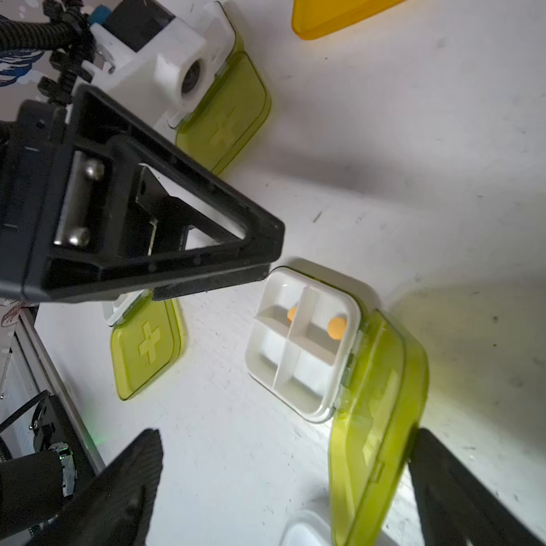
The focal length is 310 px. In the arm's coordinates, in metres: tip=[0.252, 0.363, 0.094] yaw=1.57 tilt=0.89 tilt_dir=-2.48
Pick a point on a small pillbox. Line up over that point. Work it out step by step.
Small pillbox: pixel (301, 342)
Where the gripper would land: (381, 402)
Offset right in the image ≈ -0.044 m
Offset up in the image ≈ 0.028 m
Image right, in the arm's axes = (cos(yaw), sin(yaw)) = (cos(1.57), sin(1.57)) = (0.001, 1.000)
Image up, in the arm's axes = (-sin(yaw), cos(yaw)) = (-1.000, 0.001)
Move = offset right · image right + offset up · image up = -0.044 · (0.001, 1.000) + 0.028 · (-1.000, 0.001) = (-0.028, -0.044) m
Goal = tip + move = (0.252, 0.363) + (-0.028, -0.044) = (0.224, 0.319) m
Length of the move = √((-0.028)² + (-0.044)²) = 0.052 m
Lined up already (within 0.02 m)? 0.052 ≥ 0.02, so no
